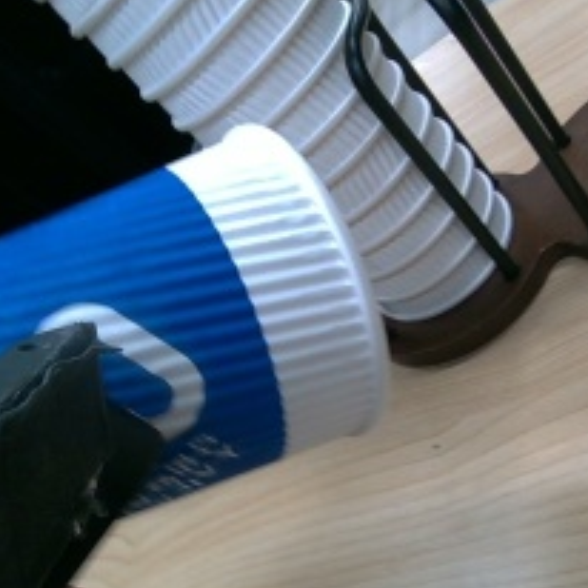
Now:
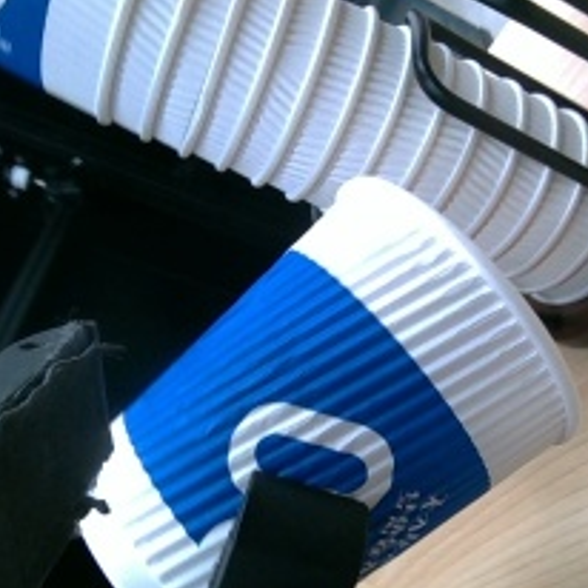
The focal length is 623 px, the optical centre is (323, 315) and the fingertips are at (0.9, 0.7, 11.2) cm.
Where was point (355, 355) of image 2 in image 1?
[197, 284]
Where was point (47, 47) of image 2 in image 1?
out of view
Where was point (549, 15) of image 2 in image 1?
[484, 46]
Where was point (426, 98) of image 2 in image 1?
[347, 76]
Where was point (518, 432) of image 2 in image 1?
[326, 407]
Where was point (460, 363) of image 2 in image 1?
[295, 324]
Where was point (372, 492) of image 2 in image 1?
[172, 424]
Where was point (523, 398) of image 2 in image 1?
[342, 376]
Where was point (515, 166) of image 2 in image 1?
[404, 175]
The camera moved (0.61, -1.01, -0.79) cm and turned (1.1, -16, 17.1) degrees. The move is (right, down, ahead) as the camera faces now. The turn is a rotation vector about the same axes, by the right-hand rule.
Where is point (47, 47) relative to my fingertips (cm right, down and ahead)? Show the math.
In image 1: out of view, so can't triangulate
Depth ≈ 20.1 cm
Right of the camera ≈ -9.0 cm
Down from the camera ≈ -8.8 cm
From the fingertips = (right, down, depth) - fingertips = (-9.0, -8.8, 20.1) - (0.9, 0.7, 11.2) = (-9.9, -9.5, 8.9) cm
Would closing now pinch that exact spot? no
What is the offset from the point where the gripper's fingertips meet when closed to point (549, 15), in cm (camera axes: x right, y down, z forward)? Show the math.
In image 1: (484, 46)
Lens distortion: small
Without the rotation = (484, 46) rotated by (-1.1, 16, -17.1) degrees = (586, -32)
Shift in y = -32 - 15 = -47 px
Pixels from centre = -32 - 315 = -347 px
Depth = (focal length * move down - pixels from centre * move ahead) / shift = (623 * (-1.01) - (-347) * (-0.79)) / (-47) = (-629.23 - 274.13) / (-47) = -903.36 / (-47) = 19.2 cm
Right of the camera = (x - centre x) * depth / focal length = (549 - 323) * 19.2 / 623 = 7.0 cm
Down from the camera = (y - centre y) * depth / focal length = (15 - 315) * 19.2 / 623 = -9.2 cm
From the fingertips = (right, down, depth) - fingertips = (7.0, -9.2, 19.2) - (0.9, 0.7, 11.2) = (6.1, -9.9, 8.0) cm
Would closing now pinch that exact spot? no
